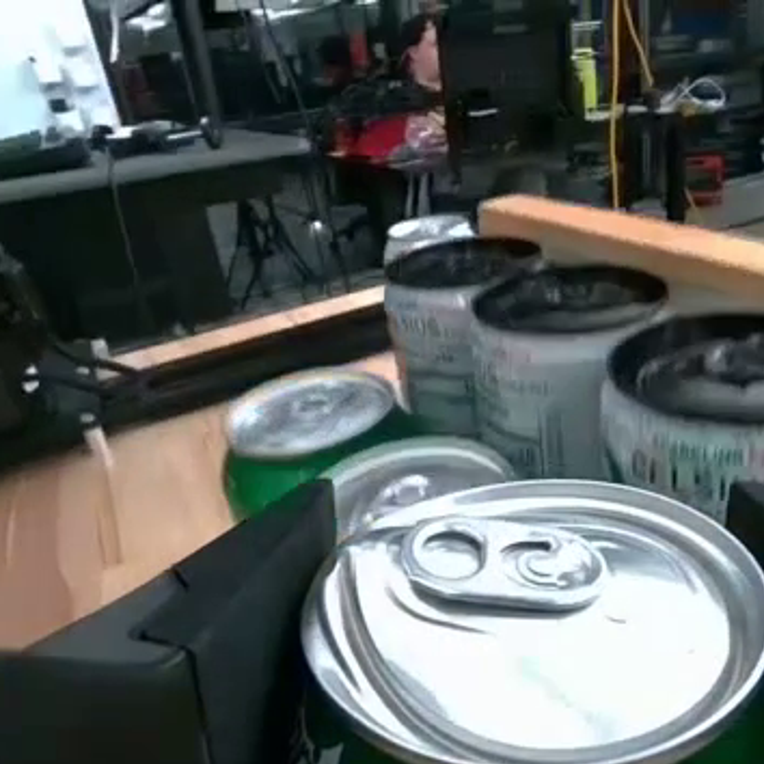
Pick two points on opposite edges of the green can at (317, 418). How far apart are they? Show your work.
Physical size ≈ 5.6 cm
Edges: (223, 466), (387, 384)
Apparent size = √((387 - 223)² + (466 - 384)²) = 183 px
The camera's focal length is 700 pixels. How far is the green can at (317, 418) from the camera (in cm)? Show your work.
Distance = focal length · physical size / apparent size = 700 · 5.6 / 183 = 21.4 cm
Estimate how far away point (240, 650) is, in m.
0.07
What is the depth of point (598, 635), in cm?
7.7
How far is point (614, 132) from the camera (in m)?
2.44
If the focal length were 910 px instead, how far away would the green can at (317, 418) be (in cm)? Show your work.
Distance = focal length · physical size / apparent size = 910 · 5.6 / 183 = 27.8 cm
